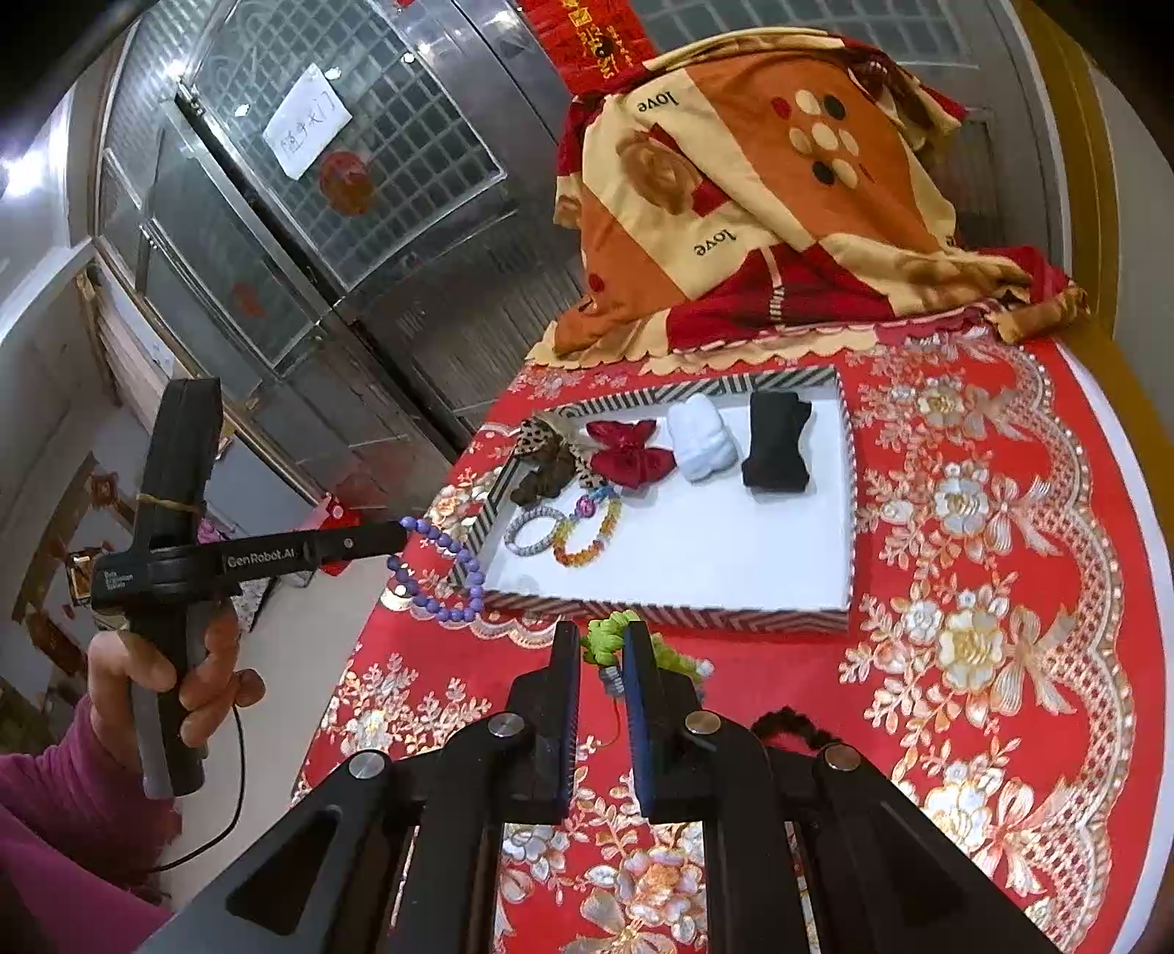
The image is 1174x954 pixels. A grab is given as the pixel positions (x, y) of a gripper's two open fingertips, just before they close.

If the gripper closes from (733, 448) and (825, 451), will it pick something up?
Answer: No

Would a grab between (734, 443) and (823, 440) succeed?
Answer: No

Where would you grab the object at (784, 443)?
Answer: [[738, 423], [817, 442]]

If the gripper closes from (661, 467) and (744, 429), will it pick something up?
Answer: Yes

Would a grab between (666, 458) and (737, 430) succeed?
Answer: Yes

